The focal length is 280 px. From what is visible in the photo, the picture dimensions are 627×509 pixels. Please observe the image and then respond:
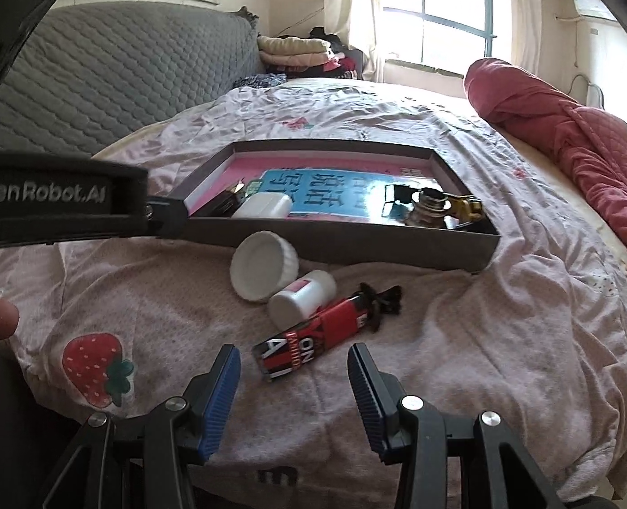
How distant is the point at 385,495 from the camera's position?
0.327ft

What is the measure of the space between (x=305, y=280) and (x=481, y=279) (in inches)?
5.58

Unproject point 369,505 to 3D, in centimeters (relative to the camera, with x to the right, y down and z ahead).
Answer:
(3.4, 13.3, 10.0)

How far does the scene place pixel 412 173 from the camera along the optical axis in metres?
0.351

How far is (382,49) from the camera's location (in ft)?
6.942

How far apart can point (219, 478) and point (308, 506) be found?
0.179 ft

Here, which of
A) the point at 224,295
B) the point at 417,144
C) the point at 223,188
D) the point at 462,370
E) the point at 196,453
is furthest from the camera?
the point at 417,144

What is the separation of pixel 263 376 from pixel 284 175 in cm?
26.1

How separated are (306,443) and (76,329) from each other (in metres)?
0.197

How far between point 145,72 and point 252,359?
1016 millimetres

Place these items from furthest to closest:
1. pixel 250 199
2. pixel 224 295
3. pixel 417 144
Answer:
pixel 417 144 → pixel 250 199 → pixel 224 295

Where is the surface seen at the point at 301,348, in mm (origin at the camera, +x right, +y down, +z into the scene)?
(-6, 51, 142)

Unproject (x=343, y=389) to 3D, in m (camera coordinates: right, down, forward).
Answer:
(0.017, 0.072, 0.136)

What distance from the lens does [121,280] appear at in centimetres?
19.3

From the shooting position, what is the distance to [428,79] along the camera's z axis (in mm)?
2259

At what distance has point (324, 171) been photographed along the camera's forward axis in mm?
345

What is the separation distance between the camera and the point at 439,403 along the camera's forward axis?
0.123 meters

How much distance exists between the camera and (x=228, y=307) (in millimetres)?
181

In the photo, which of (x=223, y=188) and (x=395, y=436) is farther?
(x=223, y=188)

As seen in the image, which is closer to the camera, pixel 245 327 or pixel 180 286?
pixel 245 327

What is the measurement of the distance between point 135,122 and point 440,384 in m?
0.971

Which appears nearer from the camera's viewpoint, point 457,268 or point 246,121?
point 457,268

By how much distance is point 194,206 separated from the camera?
28.3cm
